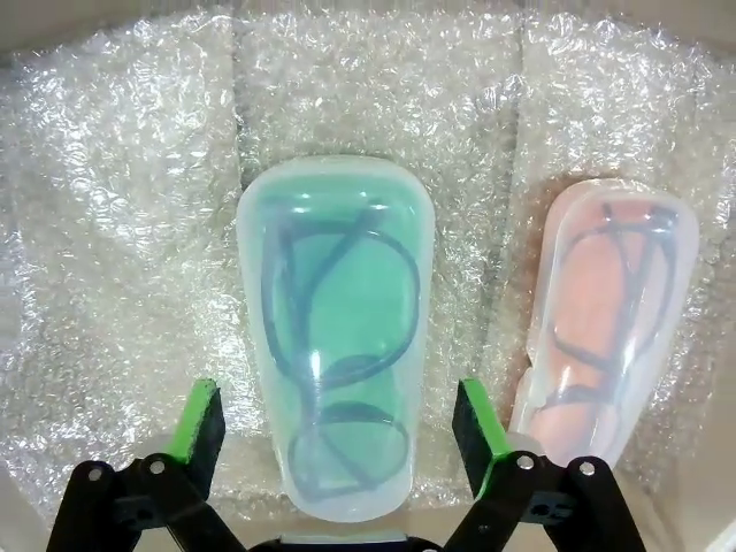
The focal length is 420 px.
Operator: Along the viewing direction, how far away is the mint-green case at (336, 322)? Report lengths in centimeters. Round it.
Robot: 14
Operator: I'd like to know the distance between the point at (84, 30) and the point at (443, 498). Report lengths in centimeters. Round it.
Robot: 27
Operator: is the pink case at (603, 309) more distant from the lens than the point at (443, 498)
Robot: no
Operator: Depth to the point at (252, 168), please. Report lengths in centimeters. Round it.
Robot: 13
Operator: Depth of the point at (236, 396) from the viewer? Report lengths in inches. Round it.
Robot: 7
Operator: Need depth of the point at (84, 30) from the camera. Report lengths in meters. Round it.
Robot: 0.09
